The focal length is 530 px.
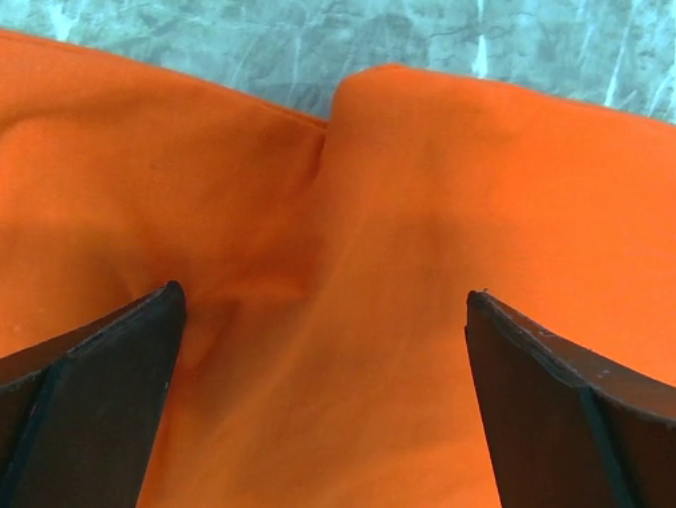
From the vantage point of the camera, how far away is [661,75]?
0.21 meters

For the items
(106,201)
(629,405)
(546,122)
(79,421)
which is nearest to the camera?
(629,405)

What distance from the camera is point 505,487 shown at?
0.375 feet

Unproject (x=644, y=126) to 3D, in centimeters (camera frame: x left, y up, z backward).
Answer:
(-12.4, 5.1, -20.7)

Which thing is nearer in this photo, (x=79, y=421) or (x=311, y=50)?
(x=79, y=421)

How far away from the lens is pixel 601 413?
72mm

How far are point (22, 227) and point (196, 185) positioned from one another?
4.6cm

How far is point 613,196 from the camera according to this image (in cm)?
20.8

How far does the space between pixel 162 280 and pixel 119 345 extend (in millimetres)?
42

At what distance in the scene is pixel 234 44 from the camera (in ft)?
0.49

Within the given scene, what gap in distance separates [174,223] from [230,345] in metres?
0.04

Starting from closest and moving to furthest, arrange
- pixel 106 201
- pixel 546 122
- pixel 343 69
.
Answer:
pixel 106 201
pixel 343 69
pixel 546 122

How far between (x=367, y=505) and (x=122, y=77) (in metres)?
0.15

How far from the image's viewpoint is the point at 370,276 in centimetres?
17.1

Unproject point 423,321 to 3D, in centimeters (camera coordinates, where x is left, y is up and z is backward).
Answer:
(-2.9, -2.3, -18.1)

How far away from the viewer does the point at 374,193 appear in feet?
0.55

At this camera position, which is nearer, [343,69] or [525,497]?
[525,497]

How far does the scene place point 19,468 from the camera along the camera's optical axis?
0.08 m

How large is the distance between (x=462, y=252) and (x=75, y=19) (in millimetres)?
137

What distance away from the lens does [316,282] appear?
16.3cm

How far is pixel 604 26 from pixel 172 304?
18.6 centimetres

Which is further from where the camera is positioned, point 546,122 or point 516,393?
point 546,122

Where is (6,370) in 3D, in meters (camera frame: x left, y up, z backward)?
(0.055, -0.019, -0.087)
